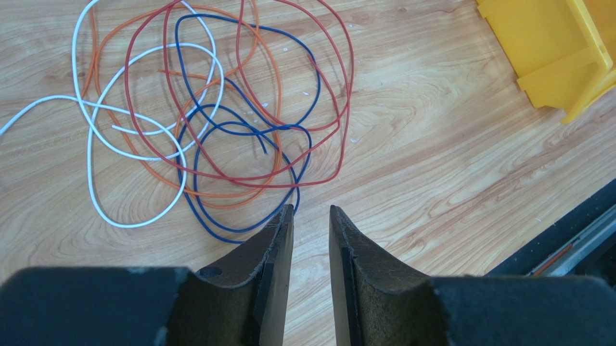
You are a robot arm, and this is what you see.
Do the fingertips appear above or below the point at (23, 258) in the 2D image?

Above.

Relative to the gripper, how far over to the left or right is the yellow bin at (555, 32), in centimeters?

22.6 centimetres to the right.

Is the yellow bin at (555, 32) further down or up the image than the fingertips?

Up.

